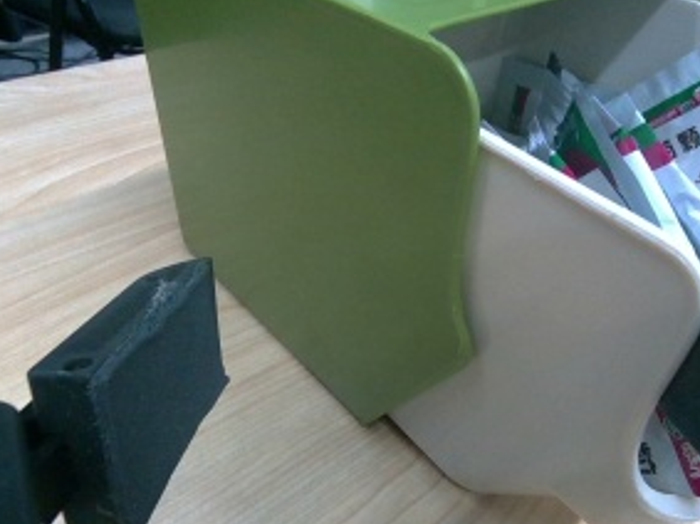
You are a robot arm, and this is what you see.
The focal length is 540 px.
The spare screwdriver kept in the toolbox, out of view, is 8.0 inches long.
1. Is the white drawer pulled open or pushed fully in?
Pulled open
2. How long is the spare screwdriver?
The spare screwdriver is 8.0 inches long.
3. What's the range from the camera to the point at (352, 21)? In cm, please. Answer in JSON.
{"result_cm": 10.5}
4. The point at (246, 90) is less than 40 cm from camera, true? Answer in JSON.
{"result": true}
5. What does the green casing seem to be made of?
The green casing seems to be made of smooth plastic.
6. Compare the depth of the drawer near (565, 337) and the point at (278, 102). Which is farther? Answer in JSON.
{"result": "point at (278, 102)"}
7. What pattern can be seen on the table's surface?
The table has a light wood-grain pattern.
